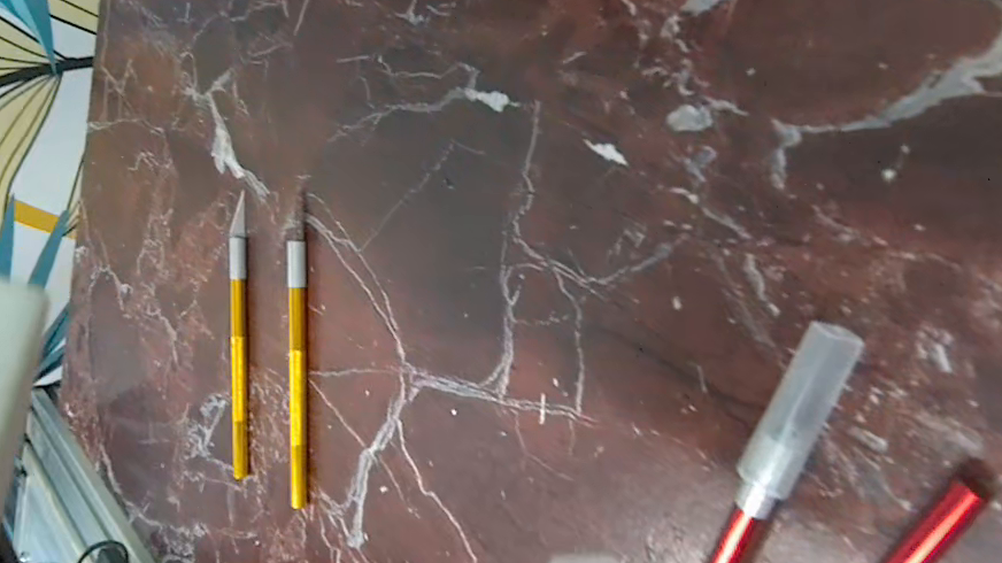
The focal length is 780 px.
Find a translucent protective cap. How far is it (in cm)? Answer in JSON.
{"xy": [830, 349], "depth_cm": 18.3}
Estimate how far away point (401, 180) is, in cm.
30.7
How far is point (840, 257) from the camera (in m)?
0.184
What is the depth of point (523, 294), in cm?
25.8
